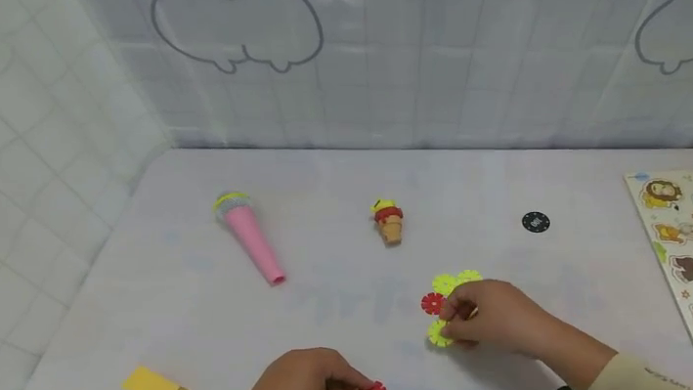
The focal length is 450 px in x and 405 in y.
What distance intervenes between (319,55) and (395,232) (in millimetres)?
280

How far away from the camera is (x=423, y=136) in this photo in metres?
0.730

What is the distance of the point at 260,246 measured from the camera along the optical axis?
0.628 metres

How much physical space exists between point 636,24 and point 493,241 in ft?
1.163

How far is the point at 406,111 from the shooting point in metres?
0.690

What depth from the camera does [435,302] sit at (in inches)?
21.85

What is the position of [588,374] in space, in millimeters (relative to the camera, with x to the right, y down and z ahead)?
(212, 175, 362)

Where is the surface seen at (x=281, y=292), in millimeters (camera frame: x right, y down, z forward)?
(-82, 140, 597)

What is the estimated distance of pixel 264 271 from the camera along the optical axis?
0.610 meters

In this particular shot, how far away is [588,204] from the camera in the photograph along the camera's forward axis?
2.012ft

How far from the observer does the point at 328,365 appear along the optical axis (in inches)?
18.08

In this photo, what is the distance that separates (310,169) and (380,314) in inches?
12.07

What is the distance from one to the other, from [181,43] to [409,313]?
0.489 meters

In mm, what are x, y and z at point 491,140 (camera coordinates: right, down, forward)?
(236, -99, 718)

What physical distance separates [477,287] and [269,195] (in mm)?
373

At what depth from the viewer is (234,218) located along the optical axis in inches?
25.79

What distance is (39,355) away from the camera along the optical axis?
592 mm
